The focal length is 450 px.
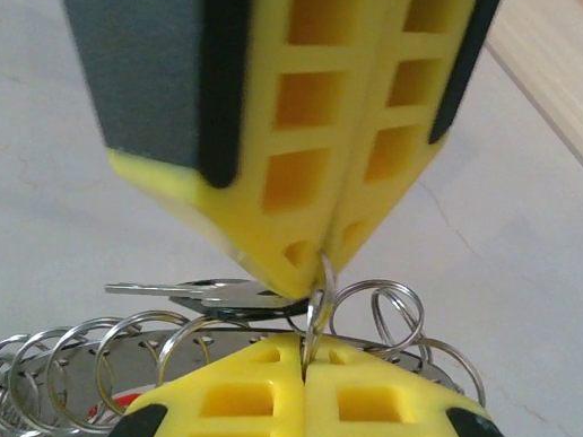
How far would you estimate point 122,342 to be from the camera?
0.389 feet

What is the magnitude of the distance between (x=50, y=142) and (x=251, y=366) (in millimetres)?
244

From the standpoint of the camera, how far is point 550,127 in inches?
24.07

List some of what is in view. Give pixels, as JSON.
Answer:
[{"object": "keyring", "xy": [131, 366]}, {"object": "silver shaft", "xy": [193, 291]}]

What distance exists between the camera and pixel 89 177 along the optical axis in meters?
0.262

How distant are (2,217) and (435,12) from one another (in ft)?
0.781

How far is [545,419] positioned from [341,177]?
0.302 m

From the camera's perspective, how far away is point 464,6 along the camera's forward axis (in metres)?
0.064

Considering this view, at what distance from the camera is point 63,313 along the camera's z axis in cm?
21.3

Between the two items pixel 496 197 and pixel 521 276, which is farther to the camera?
pixel 496 197

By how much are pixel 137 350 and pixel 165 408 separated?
5.8 centimetres

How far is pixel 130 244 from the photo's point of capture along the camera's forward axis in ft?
0.811

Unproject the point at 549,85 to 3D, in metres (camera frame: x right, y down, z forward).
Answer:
(0.369, -0.191, 0.617)

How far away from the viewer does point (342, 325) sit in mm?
270

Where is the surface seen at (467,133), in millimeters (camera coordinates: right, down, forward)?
(192, -93, 477)

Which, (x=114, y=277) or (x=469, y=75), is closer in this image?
(x=469, y=75)

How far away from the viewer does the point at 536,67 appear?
25.01 inches

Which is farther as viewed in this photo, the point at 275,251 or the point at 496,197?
the point at 496,197
